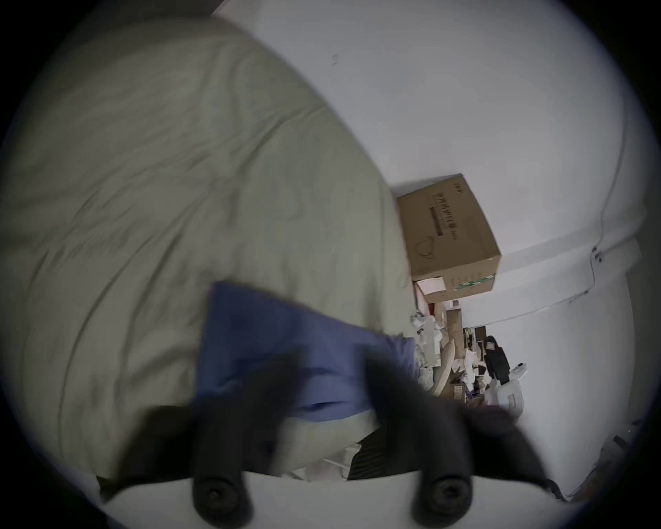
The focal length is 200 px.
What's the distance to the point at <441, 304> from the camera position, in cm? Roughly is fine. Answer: approximately 152 centimetres
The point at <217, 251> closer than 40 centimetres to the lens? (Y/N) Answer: Y
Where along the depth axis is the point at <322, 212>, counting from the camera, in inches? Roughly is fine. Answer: approximately 15 inches
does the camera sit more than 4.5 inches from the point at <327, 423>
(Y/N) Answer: Y
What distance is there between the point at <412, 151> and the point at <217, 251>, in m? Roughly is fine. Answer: approximately 1.13 metres
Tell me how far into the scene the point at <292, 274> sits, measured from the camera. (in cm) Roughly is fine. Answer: approximately 28 centimetres
